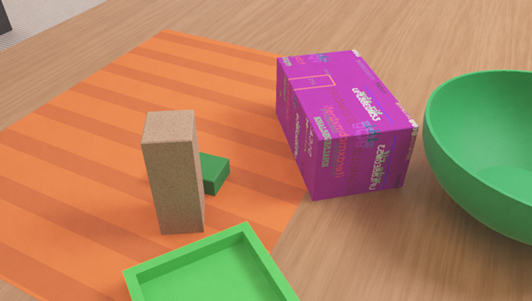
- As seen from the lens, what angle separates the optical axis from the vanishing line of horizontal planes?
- 39°
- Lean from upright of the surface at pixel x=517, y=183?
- 90°
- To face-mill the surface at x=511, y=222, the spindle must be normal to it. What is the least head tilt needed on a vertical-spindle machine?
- 76°
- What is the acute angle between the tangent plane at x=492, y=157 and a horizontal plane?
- 31°
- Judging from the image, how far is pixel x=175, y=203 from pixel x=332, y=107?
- 14cm
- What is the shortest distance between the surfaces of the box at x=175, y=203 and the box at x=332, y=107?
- 8cm
